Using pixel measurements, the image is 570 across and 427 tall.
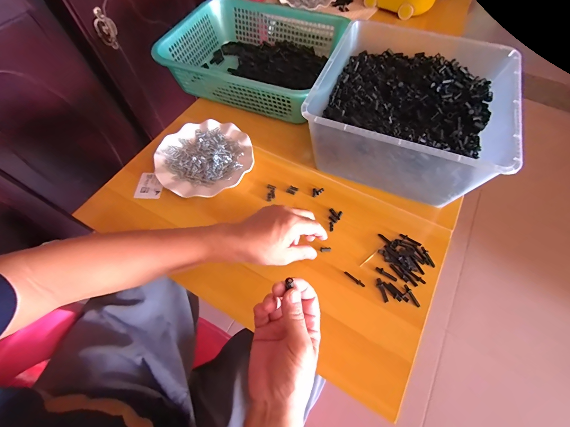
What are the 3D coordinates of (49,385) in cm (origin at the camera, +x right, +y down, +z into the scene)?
(-36.1, 26.4, 40.5)

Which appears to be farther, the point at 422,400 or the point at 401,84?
the point at 422,400

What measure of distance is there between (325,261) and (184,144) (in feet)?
1.199

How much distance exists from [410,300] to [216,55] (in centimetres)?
72.3

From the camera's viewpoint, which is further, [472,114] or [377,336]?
[472,114]

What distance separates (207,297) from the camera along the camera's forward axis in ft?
1.543

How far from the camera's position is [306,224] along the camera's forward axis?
36.4 cm

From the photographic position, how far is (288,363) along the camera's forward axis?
0.858 feet

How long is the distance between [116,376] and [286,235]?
1.138ft

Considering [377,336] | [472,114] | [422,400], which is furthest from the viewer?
[422,400]

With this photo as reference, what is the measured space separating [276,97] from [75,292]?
0.443 metres

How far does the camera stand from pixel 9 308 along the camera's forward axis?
251 millimetres

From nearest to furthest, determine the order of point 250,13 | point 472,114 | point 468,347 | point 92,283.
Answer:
point 92,283
point 472,114
point 250,13
point 468,347

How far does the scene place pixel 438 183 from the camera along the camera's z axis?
1.328ft

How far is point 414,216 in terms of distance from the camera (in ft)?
1.488

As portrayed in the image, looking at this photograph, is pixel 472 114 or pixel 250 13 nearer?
pixel 472 114

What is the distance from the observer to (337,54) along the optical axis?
0.463 metres

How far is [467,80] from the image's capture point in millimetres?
490

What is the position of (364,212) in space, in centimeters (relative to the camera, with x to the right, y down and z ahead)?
(13.9, -0.1, 46.2)

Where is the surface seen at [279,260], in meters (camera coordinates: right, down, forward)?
(-0.007, 0.065, 0.361)

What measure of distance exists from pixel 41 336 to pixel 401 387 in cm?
53.8

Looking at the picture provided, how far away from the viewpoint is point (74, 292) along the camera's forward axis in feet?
1.016

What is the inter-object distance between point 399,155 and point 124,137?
867mm
